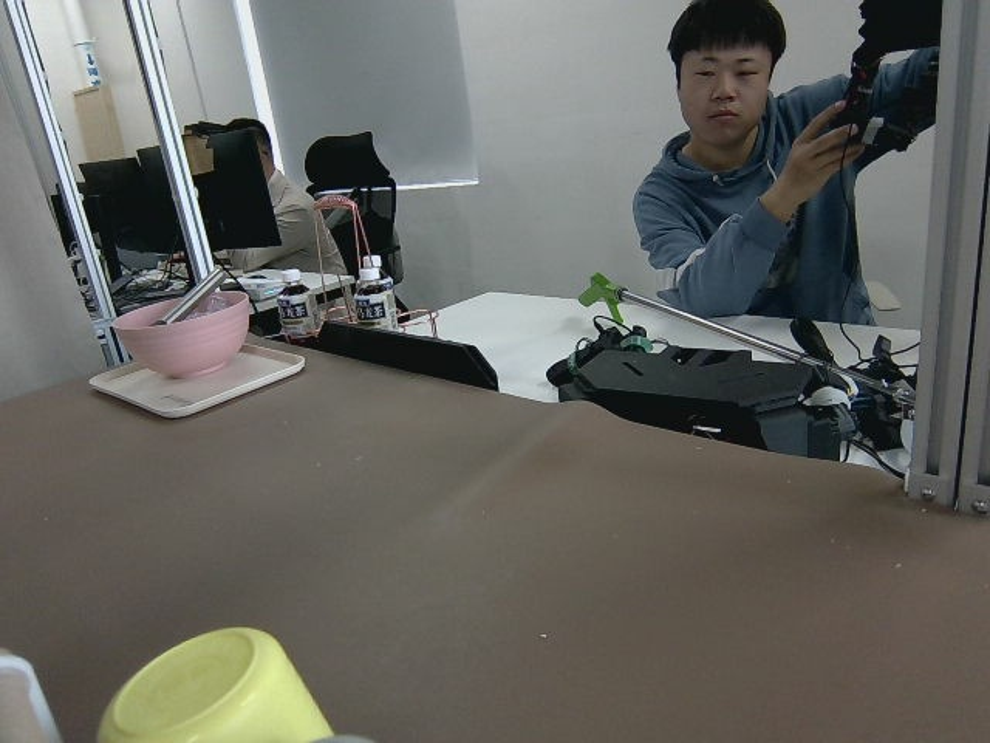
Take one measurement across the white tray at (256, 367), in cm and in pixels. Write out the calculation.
True size ≈ 26.2 cm
Edges: (117, 396), (302, 366)
Size in pixels = √((302 - 117)² + (396 - 366)²) = 187 px
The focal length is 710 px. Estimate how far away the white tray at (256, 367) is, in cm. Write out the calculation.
Distance from the camera = focal length × true size / size in pixels = 710 × 26.2 / 187 = 99.5 cm
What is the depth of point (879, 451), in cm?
80.5
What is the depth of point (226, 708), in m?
0.210
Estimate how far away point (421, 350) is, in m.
0.962
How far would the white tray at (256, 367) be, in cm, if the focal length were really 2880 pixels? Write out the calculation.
Distance from the camera = focal length × true size / size in pixels = 2880 × 26.2 / 187 = 403.5 cm
